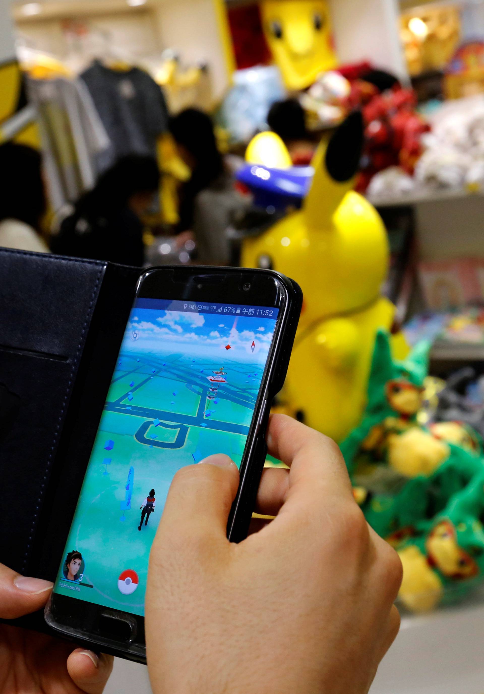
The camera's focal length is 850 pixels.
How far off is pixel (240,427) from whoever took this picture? 30 cm
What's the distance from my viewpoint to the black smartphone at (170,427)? 31 cm
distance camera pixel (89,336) 33 cm
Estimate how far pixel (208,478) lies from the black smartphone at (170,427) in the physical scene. 3 cm
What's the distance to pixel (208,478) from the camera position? 28 cm
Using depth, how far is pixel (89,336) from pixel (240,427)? 8 cm
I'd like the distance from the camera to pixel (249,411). 30 cm
